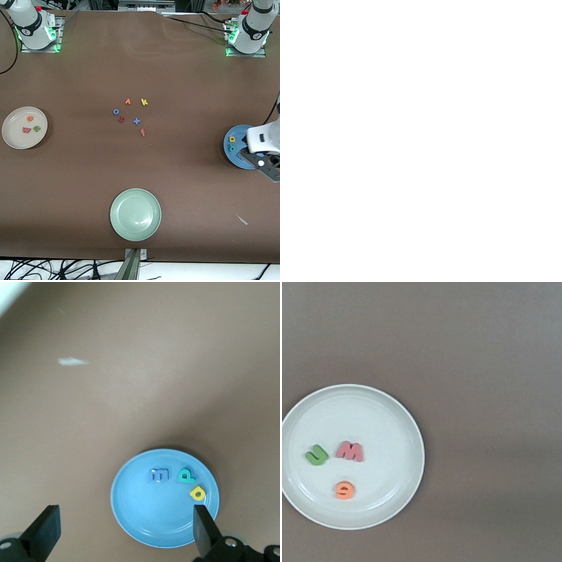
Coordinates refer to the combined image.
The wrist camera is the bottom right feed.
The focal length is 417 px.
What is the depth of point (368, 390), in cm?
53.0
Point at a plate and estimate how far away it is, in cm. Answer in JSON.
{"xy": [378, 419], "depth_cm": 55.6}
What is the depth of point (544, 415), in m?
0.564
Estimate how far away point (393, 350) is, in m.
0.541
